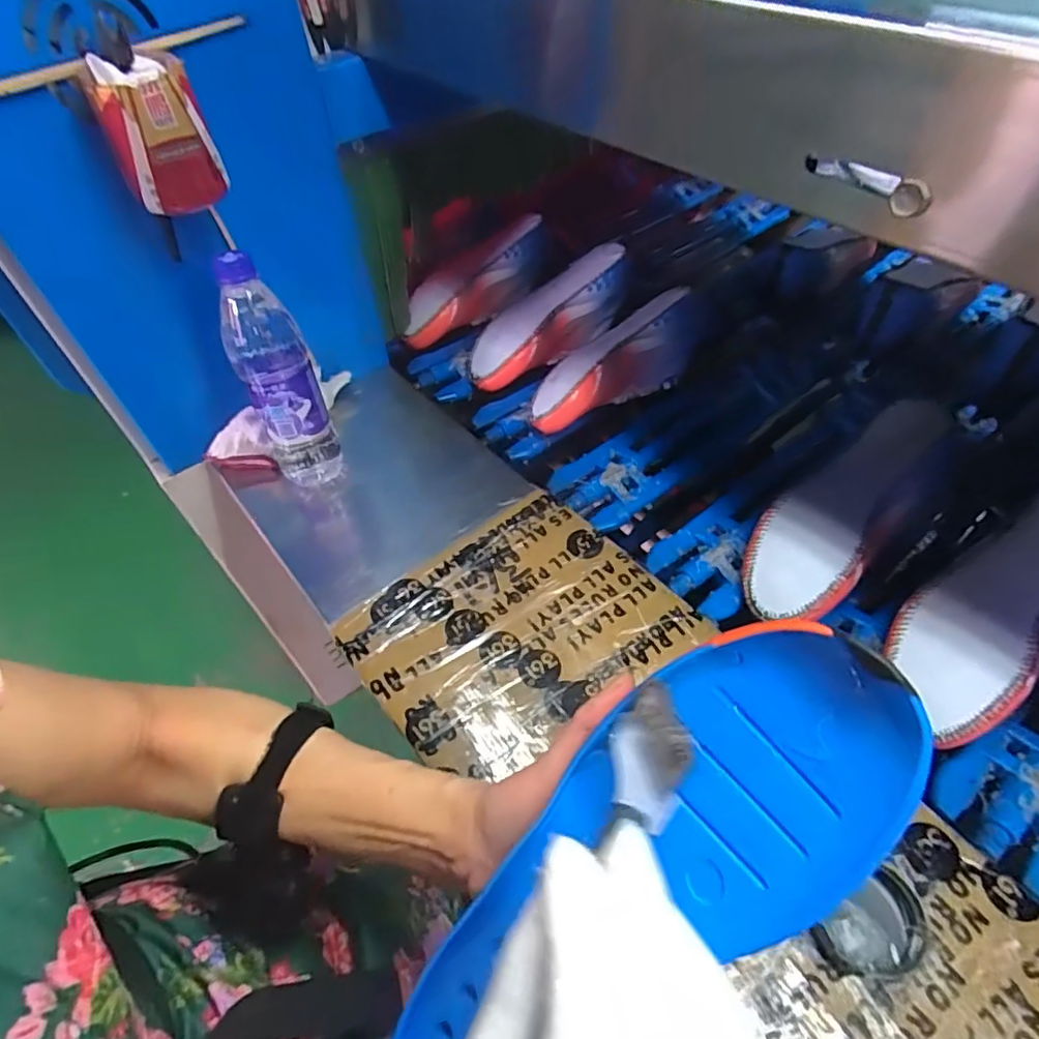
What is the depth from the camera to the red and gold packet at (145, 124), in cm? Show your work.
Edge pixels: (135, 53), (201, 212)
Physical span across the view ≈ 12.5 cm
Span in the image = sqrt((201 - 135)^2 + (212 - 53)^2) = 172 px
Focal length ≈ 600 px
Depth = focal length * physical span / span in the image = 600 * 12.5 / 172 = 43.6 cm
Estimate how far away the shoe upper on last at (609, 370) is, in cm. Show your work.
Edge pixels: (532, 426), (711, 307)
Physical span across the view ≈ 25.2 cm
Span in the image = sqrt((711 - 532)^2 + (426 - 307)^2) = 215 px
Depth = focal length * physical span / span in the image = 600 * 25.2 / 215 = 70.3 cm
